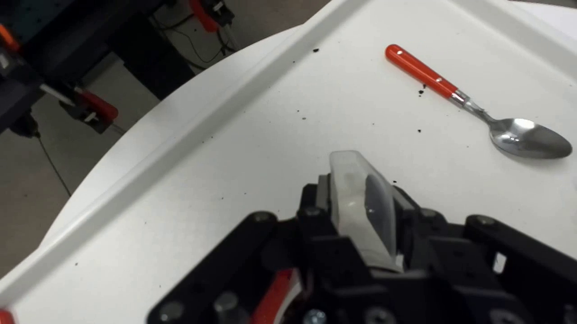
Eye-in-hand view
Q: The surface at (190,33) — depth?
[a] 75.0 centimetres
[b] 40.5 centimetres
[c] 138.8 centimetres
A: [c] 138.8 centimetres
Q: The surface at (416,268) — depth?
[a] 4.2 centimetres
[b] 7.3 centimetres
[c] 2.4 centimetres
[d] 12.6 centimetres
A: [d] 12.6 centimetres
Q: The surface at (115,73) — depth?
[a] 68.7 centimetres
[b] 141.3 centimetres
A: [b] 141.3 centimetres
Q: The surface at (230,261) — depth?
[a] 9.8 centimetres
[b] 19.0 centimetres
A: [a] 9.8 centimetres
